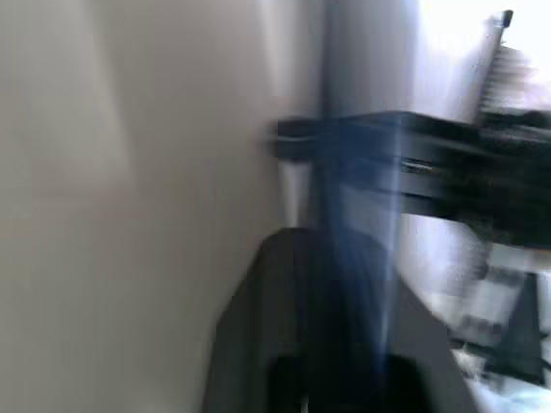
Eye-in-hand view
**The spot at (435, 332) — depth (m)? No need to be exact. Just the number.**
0.06

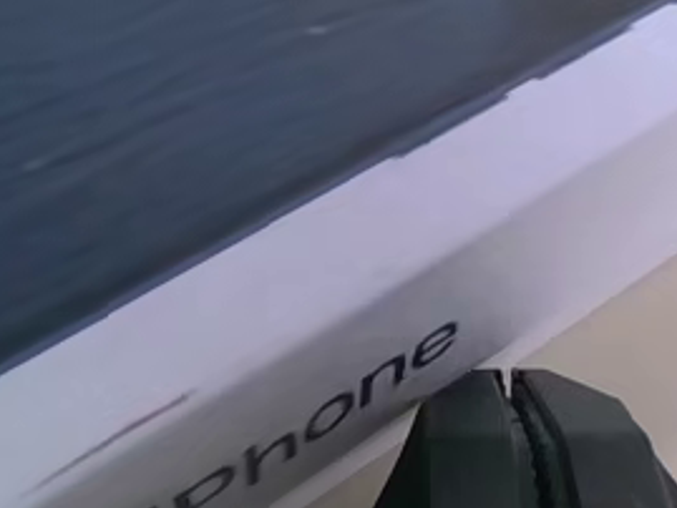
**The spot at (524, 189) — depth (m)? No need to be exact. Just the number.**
0.08

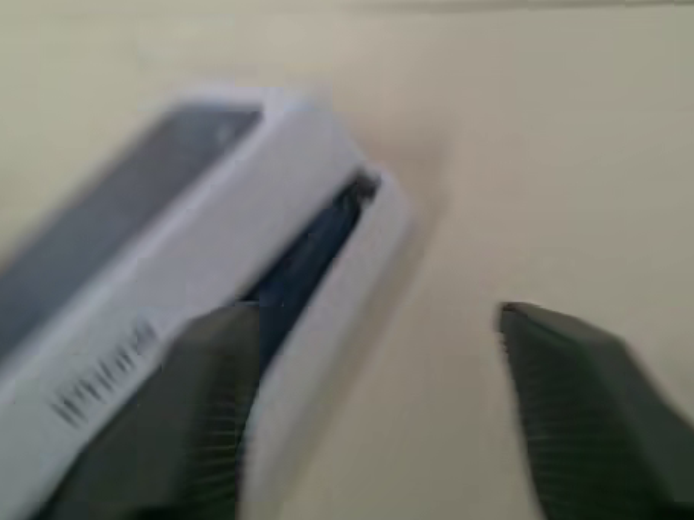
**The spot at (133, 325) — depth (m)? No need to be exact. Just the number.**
0.13

